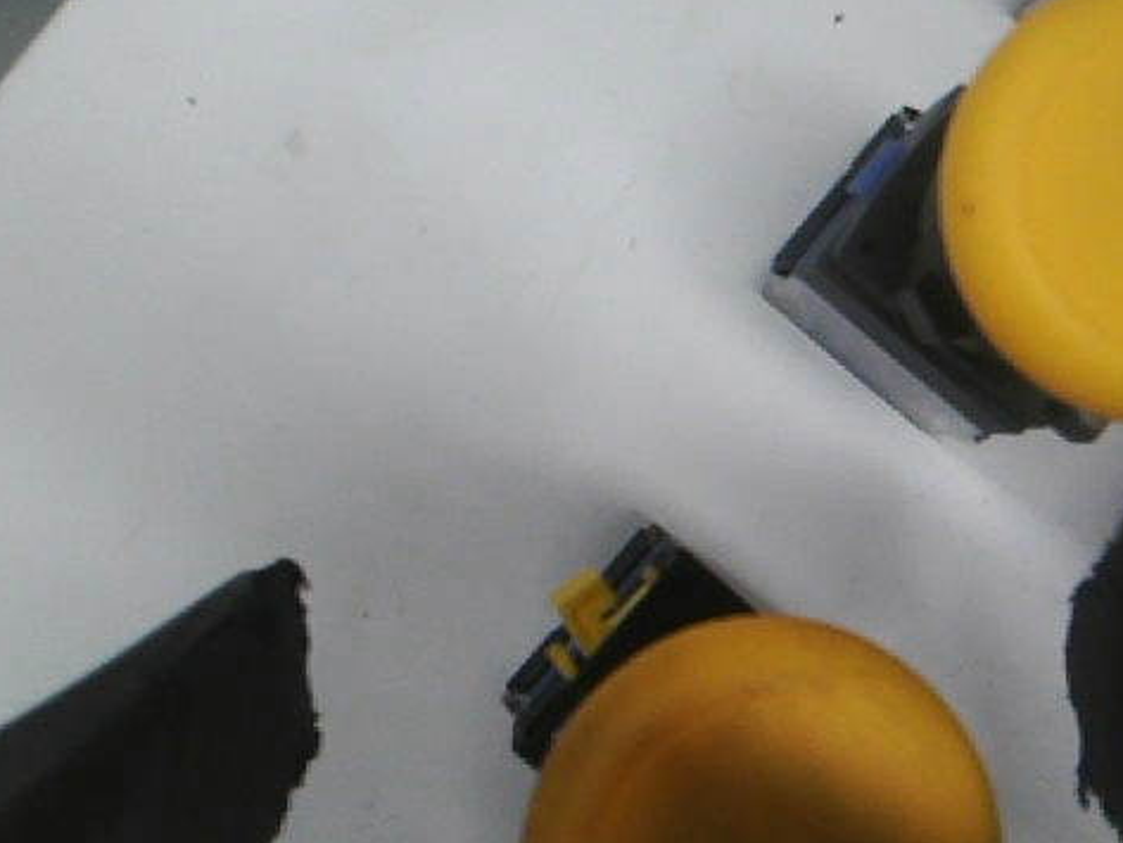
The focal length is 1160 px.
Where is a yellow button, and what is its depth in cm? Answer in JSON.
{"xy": [760, 825], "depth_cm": 9.0}
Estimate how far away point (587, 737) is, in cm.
9.1
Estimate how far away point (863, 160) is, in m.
0.16
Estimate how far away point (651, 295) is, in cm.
16.7
